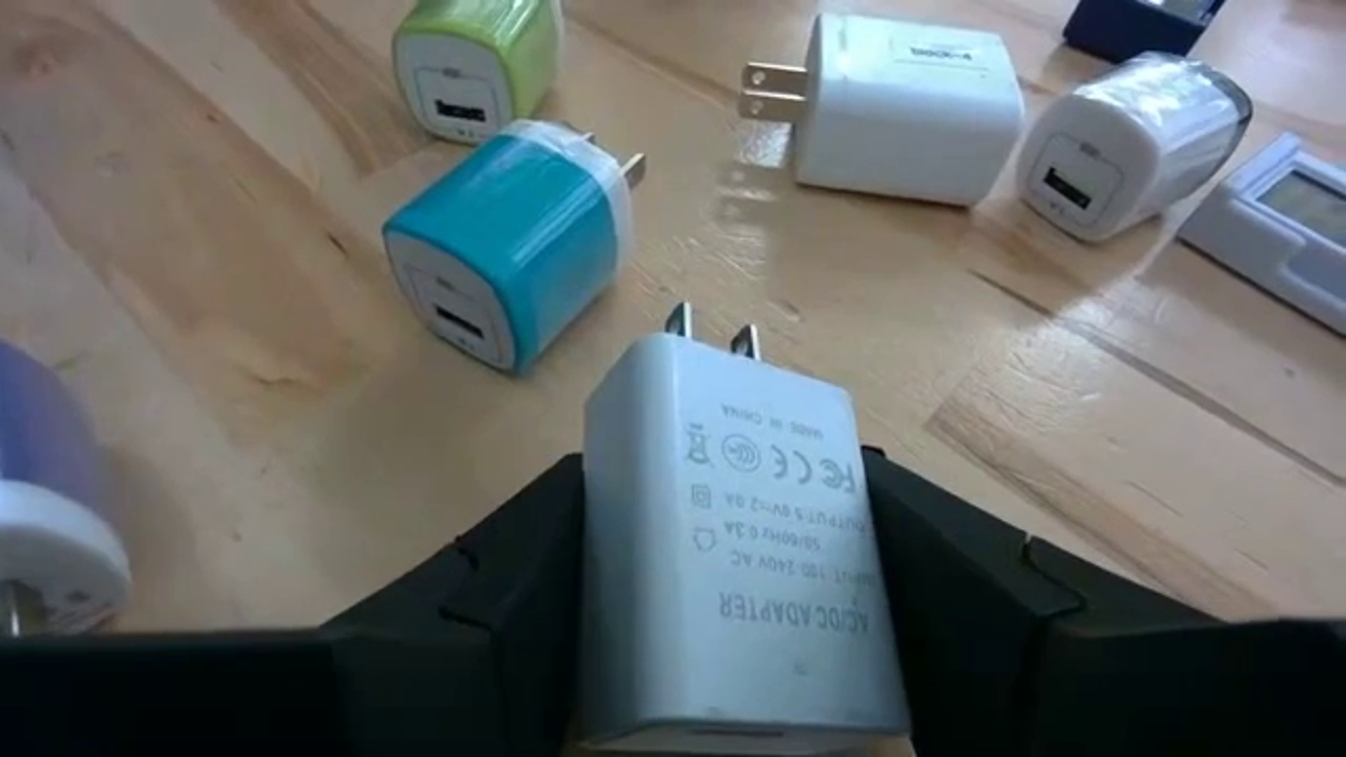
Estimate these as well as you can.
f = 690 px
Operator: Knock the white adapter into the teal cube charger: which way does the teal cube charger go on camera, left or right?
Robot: left
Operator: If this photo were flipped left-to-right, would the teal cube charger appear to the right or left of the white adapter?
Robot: right
